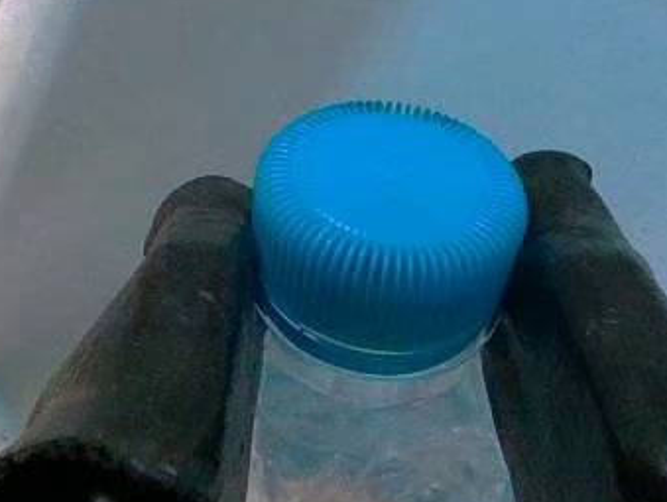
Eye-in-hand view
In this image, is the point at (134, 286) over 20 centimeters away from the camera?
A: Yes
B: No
B
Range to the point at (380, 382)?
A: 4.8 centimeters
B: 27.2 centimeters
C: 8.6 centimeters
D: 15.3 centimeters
C
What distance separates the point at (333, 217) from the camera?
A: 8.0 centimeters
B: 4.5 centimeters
A
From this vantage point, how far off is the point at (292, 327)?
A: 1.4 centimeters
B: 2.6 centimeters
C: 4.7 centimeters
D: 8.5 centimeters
D
